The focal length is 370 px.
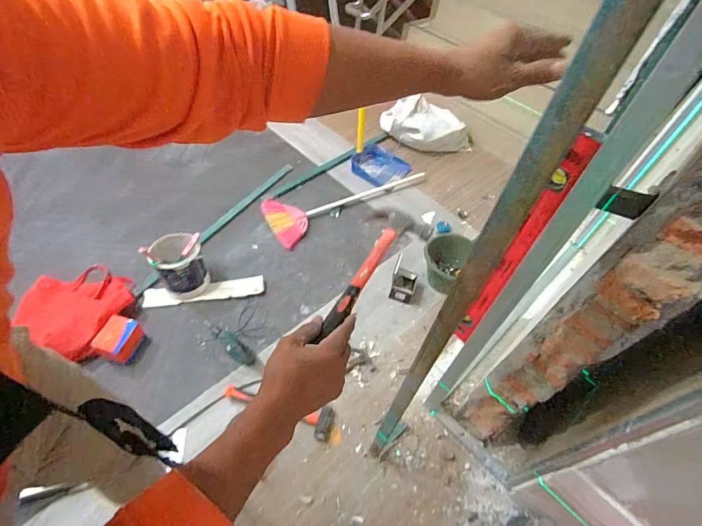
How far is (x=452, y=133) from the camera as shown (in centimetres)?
207.9

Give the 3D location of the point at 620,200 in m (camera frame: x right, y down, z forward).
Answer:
(0.449, -0.105, 0.620)

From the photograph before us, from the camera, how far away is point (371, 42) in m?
0.374

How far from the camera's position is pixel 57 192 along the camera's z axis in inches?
68.30

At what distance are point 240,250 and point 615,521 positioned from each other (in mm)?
1484

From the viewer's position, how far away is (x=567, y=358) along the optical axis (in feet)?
2.852

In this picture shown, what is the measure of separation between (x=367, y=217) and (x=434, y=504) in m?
1.198

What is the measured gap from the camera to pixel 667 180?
57.3 centimetres

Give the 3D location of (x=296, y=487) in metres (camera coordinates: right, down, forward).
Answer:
(-0.163, 0.670, 1.114)

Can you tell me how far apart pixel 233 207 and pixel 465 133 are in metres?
1.346

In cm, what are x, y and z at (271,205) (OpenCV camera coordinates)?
(-37.5, -27.1, 176.4)

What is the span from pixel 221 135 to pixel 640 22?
0.344 m

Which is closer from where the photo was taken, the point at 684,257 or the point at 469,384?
the point at 684,257

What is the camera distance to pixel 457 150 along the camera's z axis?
2166 millimetres

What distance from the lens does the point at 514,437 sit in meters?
1.237

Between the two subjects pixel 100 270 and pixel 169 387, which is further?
pixel 100 270

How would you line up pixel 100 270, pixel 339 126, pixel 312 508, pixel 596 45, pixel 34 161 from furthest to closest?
pixel 339 126 > pixel 34 161 > pixel 100 270 > pixel 312 508 > pixel 596 45

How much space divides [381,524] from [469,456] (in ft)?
1.124

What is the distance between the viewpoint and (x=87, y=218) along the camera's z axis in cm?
170.3

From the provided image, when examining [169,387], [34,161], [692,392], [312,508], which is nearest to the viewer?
[692,392]

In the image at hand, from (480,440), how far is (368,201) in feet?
3.827

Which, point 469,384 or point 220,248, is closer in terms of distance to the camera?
point 469,384

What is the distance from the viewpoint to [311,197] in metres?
1.900
